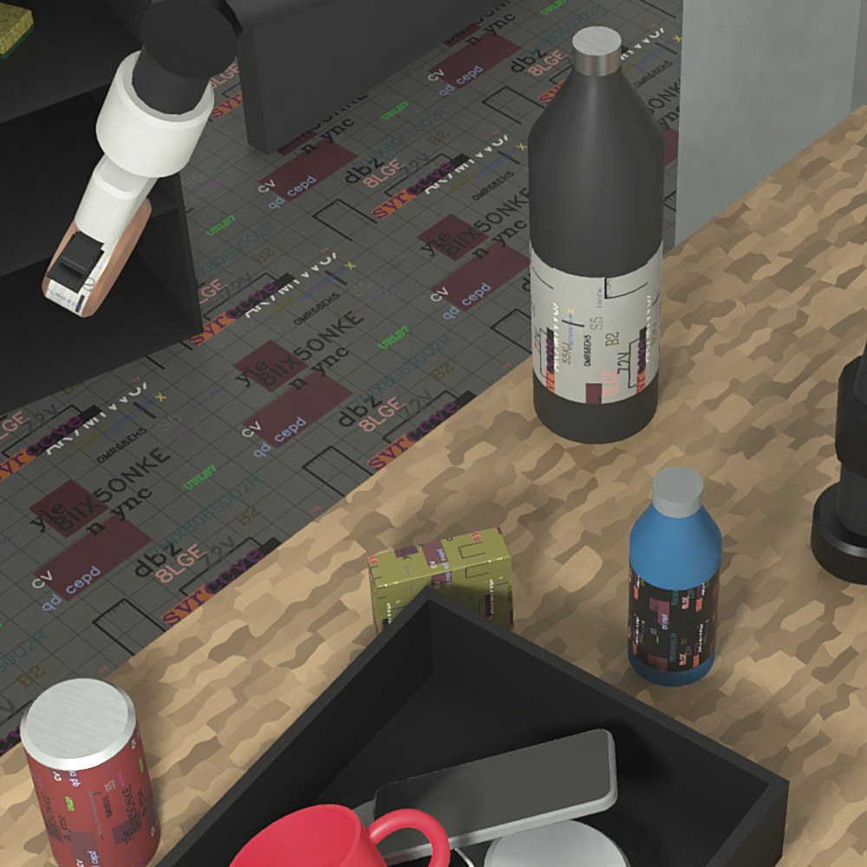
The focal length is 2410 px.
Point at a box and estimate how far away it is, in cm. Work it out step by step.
Location: (446, 572)
Edges: (370, 590), (511, 577)
Span in pixels = √((511 - 370)² + (590 - 577)²) = 142 px
True span ≈ 9.1 cm
Distance from the camera = focal length × true span / span in pixels = 2410 × 9.1 / 142 = 154.4 cm
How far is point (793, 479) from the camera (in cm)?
164.4
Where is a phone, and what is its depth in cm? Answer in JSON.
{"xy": [503, 794], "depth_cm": 138.1}
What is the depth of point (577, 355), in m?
1.618
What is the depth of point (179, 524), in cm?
270.3
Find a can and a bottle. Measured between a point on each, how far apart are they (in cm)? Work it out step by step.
Can: pixel (91, 775), depth ≈ 135.8 cm
Bottle: pixel (674, 583), depth ≈ 145.2 cm
Offset across the image ≈ 35.3 cm
Depth offset = 145.2 - 135.8 = 9.4 cm
Distance = √(offset across the image² + depth offset²) = √(35.3² + 9.4²) = 36.5 cm
